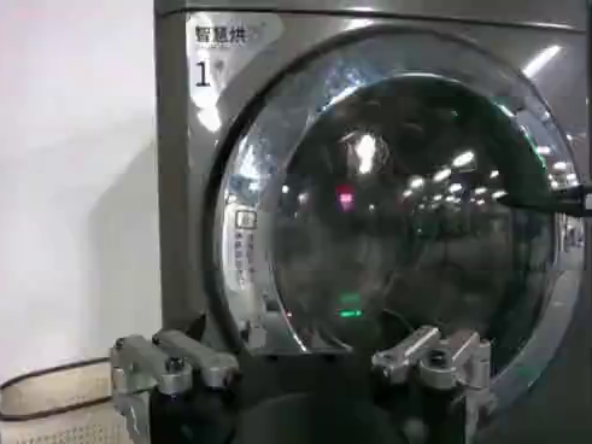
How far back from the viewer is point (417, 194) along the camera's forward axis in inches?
24.01

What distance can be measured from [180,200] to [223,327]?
170mm

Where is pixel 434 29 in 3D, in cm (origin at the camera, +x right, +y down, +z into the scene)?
(19.4, -27.0, 57.0)

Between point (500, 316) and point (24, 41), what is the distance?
1.405 m

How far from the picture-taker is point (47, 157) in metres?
1.141

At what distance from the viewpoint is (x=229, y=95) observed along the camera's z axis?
1.666ft

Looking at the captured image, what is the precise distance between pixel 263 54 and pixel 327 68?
0.085 metres

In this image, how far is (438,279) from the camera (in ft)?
2.000

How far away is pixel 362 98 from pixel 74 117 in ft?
3.248

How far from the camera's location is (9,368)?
1.082m

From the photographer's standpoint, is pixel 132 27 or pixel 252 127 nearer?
pixel 252 127

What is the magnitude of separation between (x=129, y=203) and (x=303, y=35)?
2.832ft

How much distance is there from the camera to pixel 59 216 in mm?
1139

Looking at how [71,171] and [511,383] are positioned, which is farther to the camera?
[71,171]

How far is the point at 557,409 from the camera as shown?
613 mm

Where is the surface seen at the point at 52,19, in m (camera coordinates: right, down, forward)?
(-0.732, -0.607, 1.162)

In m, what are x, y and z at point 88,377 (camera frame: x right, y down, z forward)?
(-0.467, 0.348, 0.865)

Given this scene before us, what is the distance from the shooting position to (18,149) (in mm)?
1122

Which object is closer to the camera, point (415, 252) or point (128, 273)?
point (415, 252)

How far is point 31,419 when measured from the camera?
652 mm

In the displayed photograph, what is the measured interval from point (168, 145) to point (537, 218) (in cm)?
53.5
